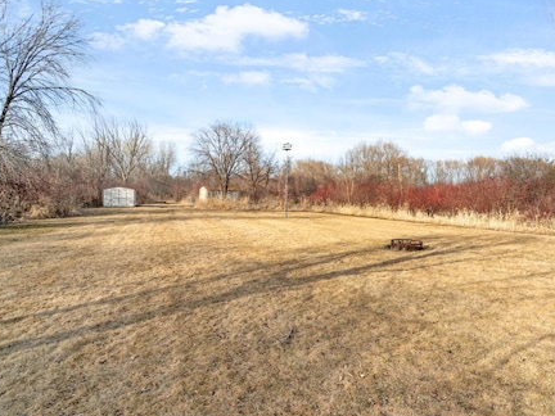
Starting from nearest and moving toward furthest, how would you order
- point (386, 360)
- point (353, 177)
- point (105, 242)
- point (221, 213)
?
point (386, 360) → point (105, 242) → point (221, 213) → point (353, 177)

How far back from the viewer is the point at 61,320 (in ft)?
15.7

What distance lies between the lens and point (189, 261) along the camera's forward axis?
8107 millimetres

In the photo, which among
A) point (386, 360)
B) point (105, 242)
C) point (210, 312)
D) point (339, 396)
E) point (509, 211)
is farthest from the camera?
point (509, 211)

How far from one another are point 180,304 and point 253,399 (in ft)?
8.31

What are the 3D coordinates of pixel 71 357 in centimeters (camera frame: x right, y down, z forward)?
(-182, 135, 382)

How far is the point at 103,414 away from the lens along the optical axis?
288 cm

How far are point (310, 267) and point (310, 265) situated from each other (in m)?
0.25

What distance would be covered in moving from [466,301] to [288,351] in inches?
109

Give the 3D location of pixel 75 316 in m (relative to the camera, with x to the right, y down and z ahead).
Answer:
(-2.31, 1.26, 4.91)

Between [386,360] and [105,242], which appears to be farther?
[105,242]

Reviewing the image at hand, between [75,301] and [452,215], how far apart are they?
17405 millimetres

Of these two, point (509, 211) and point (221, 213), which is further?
point (221, 213)

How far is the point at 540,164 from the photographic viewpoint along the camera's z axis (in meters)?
18.3

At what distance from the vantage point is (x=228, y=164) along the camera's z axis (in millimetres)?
40368

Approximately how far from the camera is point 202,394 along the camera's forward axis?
3050 mm

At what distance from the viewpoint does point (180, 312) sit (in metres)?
4.95

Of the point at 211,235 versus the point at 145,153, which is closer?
the point at 211,235

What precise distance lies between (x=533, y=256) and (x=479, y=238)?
369 centimetres

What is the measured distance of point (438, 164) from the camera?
41.3 m

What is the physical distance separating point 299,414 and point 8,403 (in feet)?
6.84

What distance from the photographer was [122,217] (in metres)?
23.2

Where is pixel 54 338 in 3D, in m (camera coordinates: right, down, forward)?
(-2.20, 1.31, 4.27)
